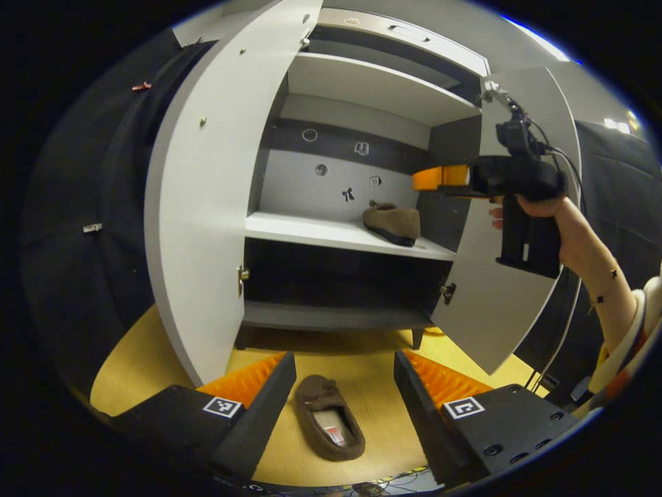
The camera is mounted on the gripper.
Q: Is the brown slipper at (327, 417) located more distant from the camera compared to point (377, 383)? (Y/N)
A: N.
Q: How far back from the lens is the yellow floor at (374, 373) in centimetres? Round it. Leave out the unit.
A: 45
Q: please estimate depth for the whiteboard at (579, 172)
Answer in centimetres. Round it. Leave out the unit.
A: No whiteboard in this image.
